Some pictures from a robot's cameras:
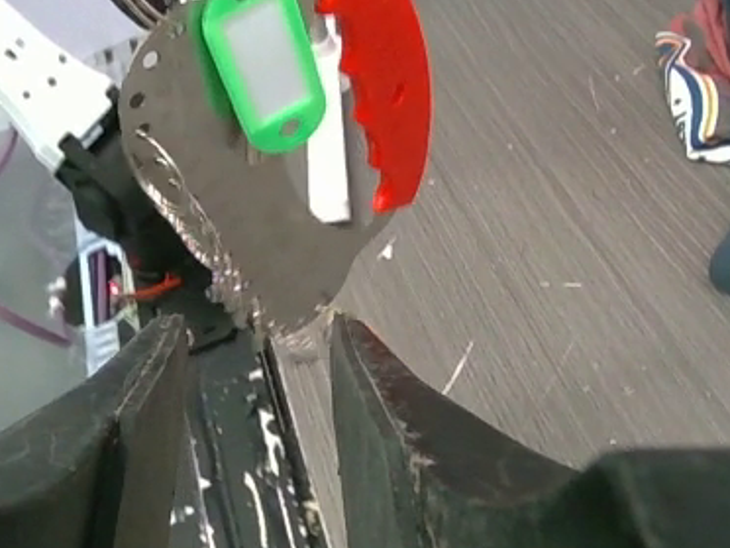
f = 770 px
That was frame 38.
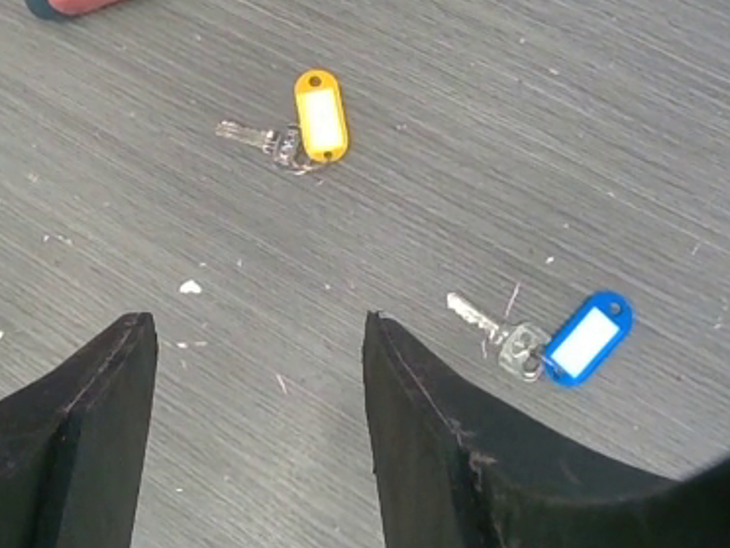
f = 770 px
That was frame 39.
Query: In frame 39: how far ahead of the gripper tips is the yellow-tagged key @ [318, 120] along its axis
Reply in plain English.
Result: The yellow-tagged key @ [318, 120]: 0.205 m.
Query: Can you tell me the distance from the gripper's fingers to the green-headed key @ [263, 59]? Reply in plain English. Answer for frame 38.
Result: Something like 0.057 m.
